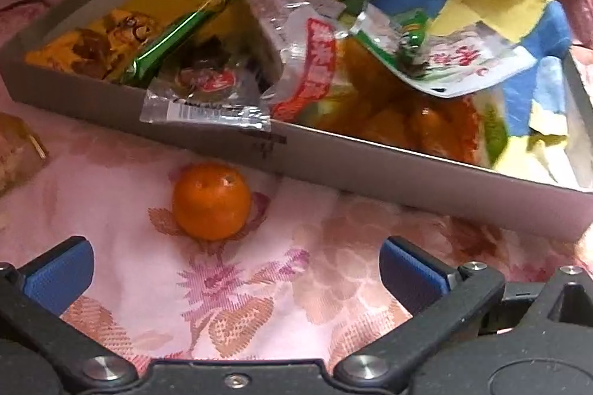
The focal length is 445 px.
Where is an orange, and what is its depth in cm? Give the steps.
Position in the image: (211, 201)
Edges: (172, 194), (251, 210)
Apparent size = sqrt((251 - 172)^2 + (210 - 194)^2) = 81 px
Actual size: about 3.5 cm
Distance from the camera = focal length * actual size / apparent size = 445 * 3.5 / 81 = 19.2 cm
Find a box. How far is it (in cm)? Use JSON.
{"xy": [351, 167], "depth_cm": 19.2}
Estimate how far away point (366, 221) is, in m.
0.194
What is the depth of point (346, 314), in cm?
16.3
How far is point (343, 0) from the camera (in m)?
0.351
